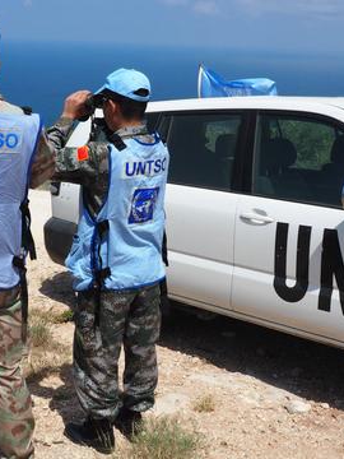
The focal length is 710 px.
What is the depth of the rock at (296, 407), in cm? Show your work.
Edge pixels: (285, 406), (311, 407)
Actual span ≈ 16.0 cm
Span in the image = √((311 - 285)² + (407 - 406)²) = 26 px
Depth = focal length · actual span / span in the image = 710 · 16.0 / 26 = 436.9 cm
